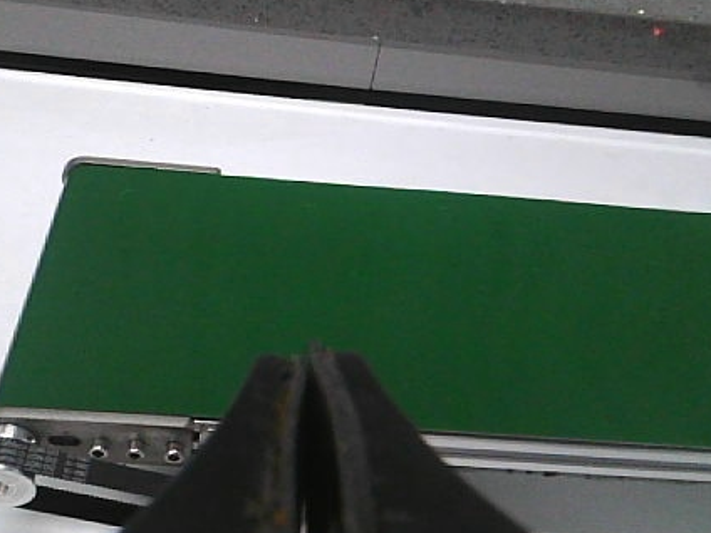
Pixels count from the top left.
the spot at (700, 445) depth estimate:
35.3cm
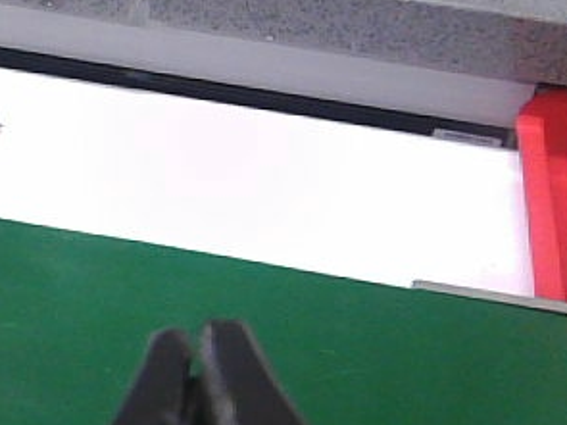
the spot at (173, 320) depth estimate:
35.7cm
